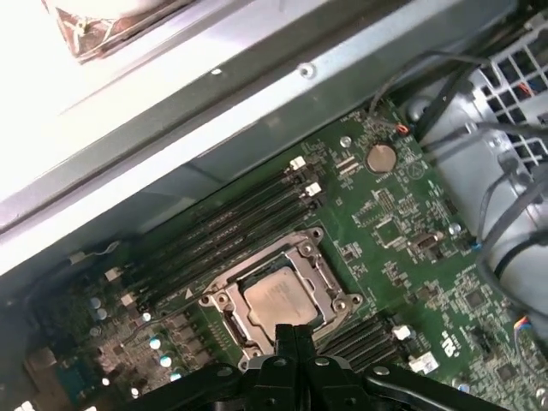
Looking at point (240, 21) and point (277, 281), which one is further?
point (240, 21)

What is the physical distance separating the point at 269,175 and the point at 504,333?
0.206m

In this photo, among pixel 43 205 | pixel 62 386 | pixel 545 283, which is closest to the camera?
pixel 43 205

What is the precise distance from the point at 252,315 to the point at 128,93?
198mm

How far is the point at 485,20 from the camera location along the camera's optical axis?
22.3 cm

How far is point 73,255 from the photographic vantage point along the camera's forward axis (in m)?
0.199

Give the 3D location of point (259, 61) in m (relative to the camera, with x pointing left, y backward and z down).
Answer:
(0.003, -0.096, -0.042)

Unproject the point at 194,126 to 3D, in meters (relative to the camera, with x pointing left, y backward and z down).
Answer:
(0.022, -0.097, -0.024)

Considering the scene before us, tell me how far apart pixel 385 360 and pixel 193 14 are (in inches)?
11.85

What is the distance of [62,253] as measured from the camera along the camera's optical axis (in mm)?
185

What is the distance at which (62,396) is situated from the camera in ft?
0.752

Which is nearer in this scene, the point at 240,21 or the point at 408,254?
the point at 408,254

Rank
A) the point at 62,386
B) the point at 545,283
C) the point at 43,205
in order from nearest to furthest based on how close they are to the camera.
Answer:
the point at 43,205 < the point at 62,386 < the point at 545,283

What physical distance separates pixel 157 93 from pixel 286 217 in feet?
0.473

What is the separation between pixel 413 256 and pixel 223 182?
0.475ft

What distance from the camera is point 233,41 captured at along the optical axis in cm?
26.9

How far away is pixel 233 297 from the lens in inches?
9.34

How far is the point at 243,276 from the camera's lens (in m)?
0.243

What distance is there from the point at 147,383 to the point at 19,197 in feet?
0.654

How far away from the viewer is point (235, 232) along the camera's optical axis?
0.801 feet

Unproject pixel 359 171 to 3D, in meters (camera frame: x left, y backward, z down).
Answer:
(-0.063, -0.245, -0.027)

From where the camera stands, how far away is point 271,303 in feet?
0.778

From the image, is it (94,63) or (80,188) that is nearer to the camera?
(80,188)
